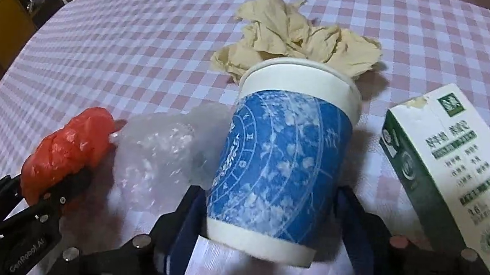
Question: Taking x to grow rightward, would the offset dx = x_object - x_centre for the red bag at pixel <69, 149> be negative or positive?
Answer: Negative.

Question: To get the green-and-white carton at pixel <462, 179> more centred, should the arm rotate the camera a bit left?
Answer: No.

